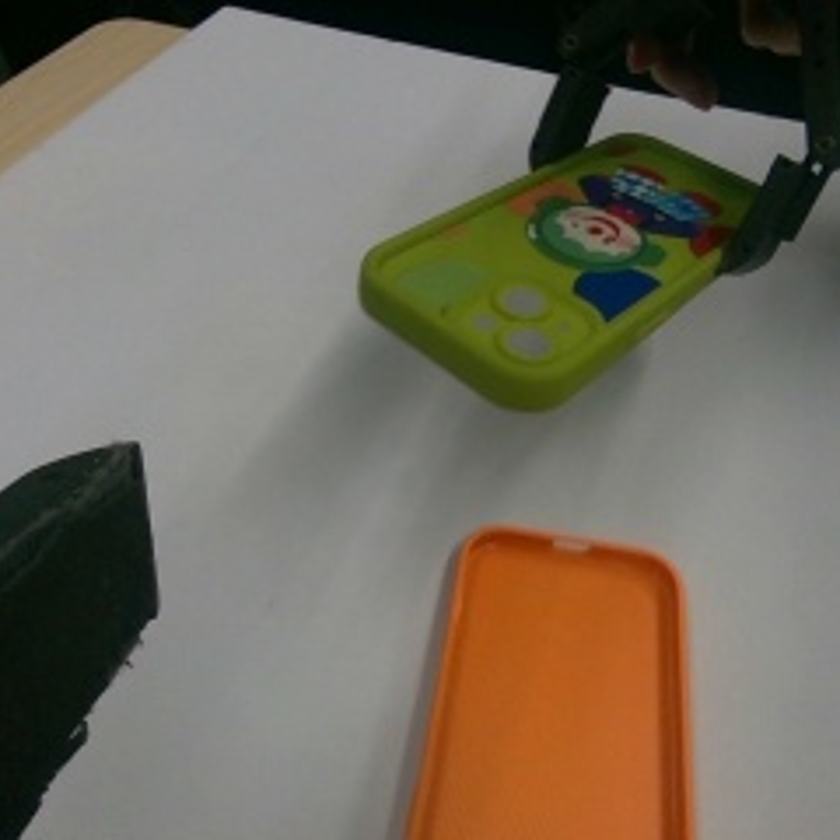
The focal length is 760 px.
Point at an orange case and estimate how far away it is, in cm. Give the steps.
Position in the image: (561, 684)
Endpoints: (435, 682), (687, 682)
Size in pixels = 687 - 435 = 252 px
Actual size ≈ 7.7 cm
Depth = focal length · actual size / size in pixels = 760 · 7.7 / 252 = 23.2 cm
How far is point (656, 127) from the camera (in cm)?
44.6
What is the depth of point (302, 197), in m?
0.388
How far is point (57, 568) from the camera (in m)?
0.068
